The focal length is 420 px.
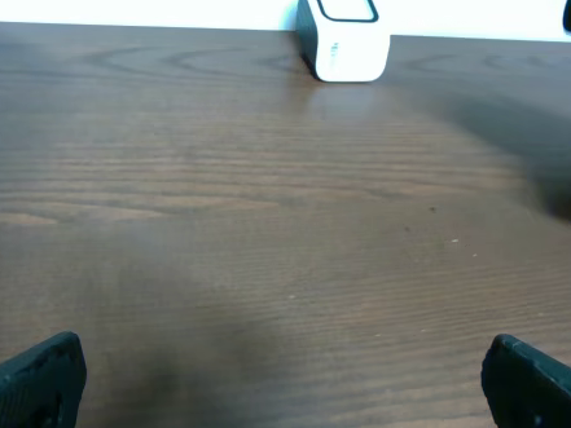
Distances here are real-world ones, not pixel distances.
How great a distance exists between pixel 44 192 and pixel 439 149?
35.6 cm

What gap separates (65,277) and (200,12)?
421 millimetres

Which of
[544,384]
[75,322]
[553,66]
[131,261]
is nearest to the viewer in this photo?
[544,384]

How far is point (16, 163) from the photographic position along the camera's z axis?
0.323 meters

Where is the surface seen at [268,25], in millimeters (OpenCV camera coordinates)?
(-23, -263, 581)

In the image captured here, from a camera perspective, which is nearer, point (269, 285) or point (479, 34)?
point (269, 285)

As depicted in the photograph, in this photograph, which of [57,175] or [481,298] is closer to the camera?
[481,298]

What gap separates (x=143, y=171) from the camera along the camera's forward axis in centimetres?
33.7

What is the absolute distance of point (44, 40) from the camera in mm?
470

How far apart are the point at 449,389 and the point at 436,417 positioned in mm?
20

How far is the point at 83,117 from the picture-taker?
14.89 inches

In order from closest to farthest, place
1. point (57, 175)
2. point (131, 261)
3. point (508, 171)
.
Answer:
point (131, 261)
point (57, 175)
point (508, 171)

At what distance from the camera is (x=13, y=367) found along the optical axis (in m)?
0.077

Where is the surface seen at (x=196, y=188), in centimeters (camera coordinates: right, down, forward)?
(-7.1, -2.0, 33.2)

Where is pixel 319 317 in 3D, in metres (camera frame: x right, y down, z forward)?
(0.021, 0.065, 0.265)

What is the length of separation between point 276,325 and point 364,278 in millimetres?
74

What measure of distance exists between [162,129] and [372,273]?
226mm

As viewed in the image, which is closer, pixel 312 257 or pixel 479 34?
pixel 312 257

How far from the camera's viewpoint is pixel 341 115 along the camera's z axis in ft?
1.452

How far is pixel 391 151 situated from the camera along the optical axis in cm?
40.8

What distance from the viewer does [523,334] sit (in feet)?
0.911

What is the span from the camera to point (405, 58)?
57.8cm

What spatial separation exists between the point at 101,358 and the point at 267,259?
11.9 cm
